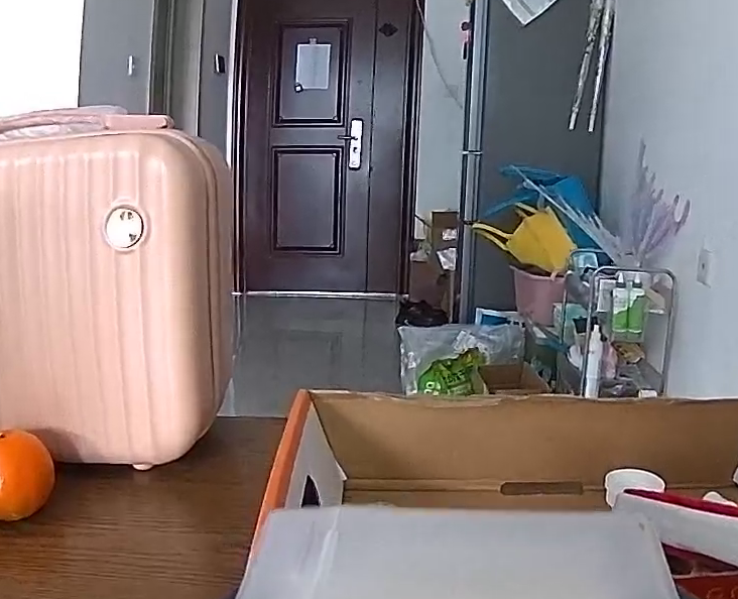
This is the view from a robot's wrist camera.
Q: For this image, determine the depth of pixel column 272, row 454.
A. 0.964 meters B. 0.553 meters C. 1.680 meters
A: B.
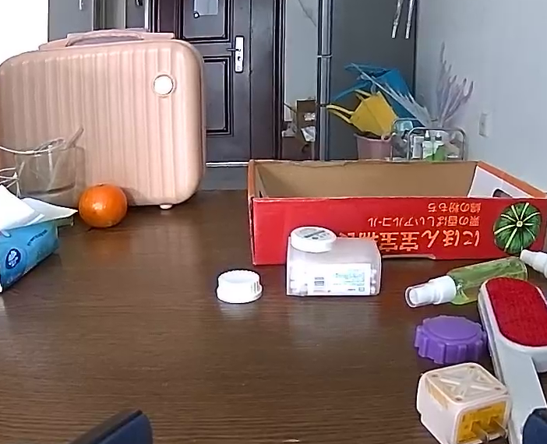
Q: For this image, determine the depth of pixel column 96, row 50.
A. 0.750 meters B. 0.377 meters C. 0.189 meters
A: A.
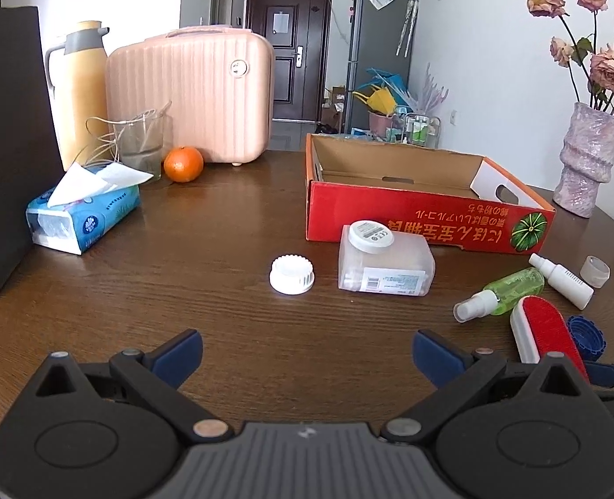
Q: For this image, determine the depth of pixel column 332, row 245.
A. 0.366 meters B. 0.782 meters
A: A.
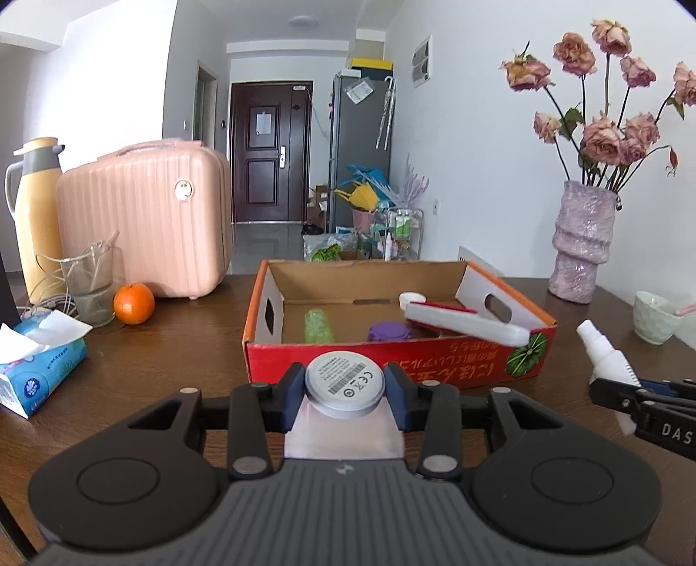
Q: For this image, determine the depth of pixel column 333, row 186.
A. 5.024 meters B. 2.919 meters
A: B.
